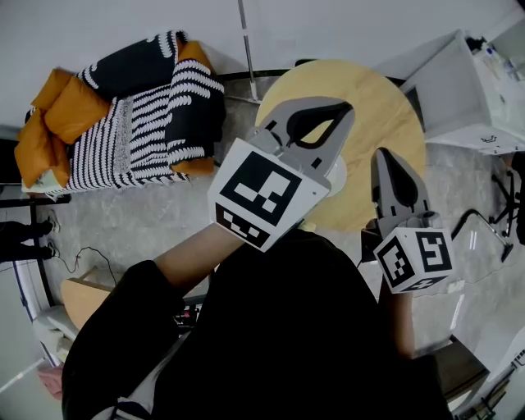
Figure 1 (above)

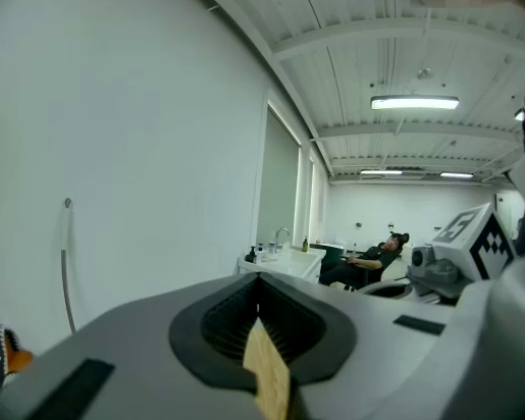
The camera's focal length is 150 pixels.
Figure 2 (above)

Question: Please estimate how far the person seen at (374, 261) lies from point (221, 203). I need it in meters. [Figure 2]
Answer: 1.744 m

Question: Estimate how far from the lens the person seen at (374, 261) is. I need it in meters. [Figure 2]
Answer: 1.508 m

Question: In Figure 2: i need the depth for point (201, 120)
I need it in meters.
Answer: 0.748 m

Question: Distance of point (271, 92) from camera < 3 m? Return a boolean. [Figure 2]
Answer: True

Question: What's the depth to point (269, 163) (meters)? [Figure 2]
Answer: 1.710 m

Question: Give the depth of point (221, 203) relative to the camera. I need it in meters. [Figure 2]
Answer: 0.946 m

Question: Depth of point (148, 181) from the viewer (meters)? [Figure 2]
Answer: 0.561 m

